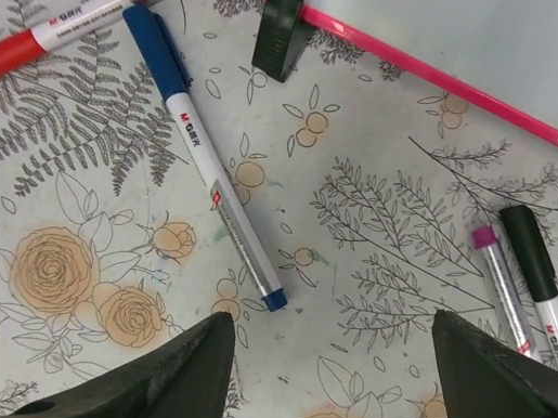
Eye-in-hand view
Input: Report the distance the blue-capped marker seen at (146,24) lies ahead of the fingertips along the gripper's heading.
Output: 121 millimeters in the pointing direction.
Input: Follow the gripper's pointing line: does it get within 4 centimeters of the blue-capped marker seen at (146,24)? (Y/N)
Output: N.
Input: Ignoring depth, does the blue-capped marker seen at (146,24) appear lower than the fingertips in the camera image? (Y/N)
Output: N.
